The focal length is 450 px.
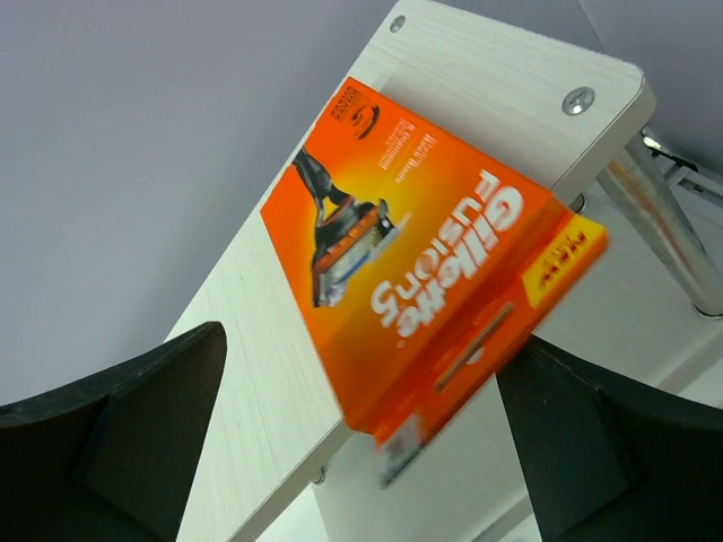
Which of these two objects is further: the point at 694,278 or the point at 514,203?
the point at 694,278

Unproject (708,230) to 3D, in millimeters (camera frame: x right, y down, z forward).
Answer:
(337, -37, 424)

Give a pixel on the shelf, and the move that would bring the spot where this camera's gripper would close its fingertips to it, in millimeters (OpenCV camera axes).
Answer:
[498,69], offset (68, -112, 57)

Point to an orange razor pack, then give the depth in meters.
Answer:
(417, 260), 0.164 meters

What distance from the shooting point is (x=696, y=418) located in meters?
0.066

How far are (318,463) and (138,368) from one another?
0.467ft

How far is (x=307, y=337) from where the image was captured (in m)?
0.243

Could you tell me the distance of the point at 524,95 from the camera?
0.191 meters

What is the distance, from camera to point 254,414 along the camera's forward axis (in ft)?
0.835

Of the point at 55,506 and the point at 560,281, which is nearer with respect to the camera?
the point at 55,506

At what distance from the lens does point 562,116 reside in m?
0.174

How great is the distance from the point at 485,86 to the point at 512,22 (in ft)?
0.729

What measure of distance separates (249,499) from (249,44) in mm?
292

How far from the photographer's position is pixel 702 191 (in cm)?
45.8

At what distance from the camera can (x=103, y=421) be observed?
8.1 centimetres

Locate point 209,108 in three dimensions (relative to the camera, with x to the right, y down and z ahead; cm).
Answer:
(-11.1, -11.9, 32.8)

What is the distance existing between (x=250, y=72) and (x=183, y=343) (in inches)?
10.37

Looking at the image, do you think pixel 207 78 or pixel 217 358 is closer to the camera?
pixel 217 358

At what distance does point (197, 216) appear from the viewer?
374 millimetres
